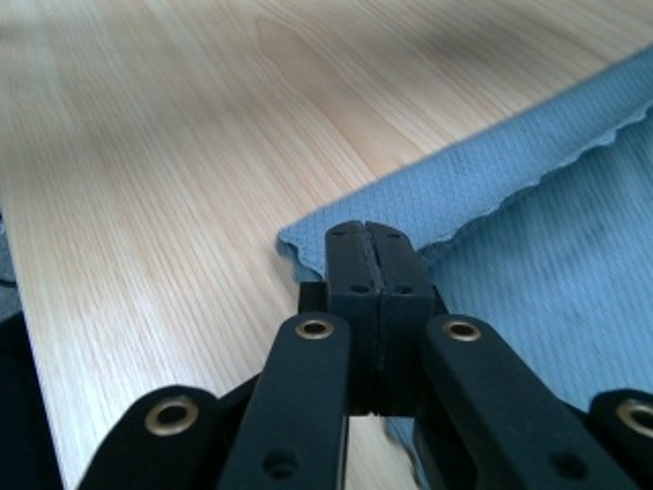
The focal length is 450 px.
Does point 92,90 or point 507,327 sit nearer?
point 507,327

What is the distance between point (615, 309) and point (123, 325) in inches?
5.84

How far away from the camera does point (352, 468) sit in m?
0.115

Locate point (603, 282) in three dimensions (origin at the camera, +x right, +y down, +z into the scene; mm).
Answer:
(86, 12, 138)

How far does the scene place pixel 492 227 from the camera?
0.517 ft

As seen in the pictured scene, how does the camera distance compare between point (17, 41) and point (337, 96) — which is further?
point (17, 41)

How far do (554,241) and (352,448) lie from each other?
98 mm

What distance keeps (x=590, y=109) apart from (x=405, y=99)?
7.9 centimetres

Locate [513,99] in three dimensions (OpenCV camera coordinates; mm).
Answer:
(83, -65, 197)

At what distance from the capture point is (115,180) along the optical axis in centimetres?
17.2

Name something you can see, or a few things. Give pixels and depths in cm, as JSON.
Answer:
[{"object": "cloth", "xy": [629, 223], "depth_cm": 15.8}]

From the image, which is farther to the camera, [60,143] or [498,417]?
[60,143]

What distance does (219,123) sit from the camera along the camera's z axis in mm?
190

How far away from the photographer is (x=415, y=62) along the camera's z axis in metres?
0.212

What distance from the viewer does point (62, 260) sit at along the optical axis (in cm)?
15.1

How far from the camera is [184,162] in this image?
0.581ft

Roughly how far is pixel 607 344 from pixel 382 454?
68 mm

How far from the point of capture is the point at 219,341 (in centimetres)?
13.5
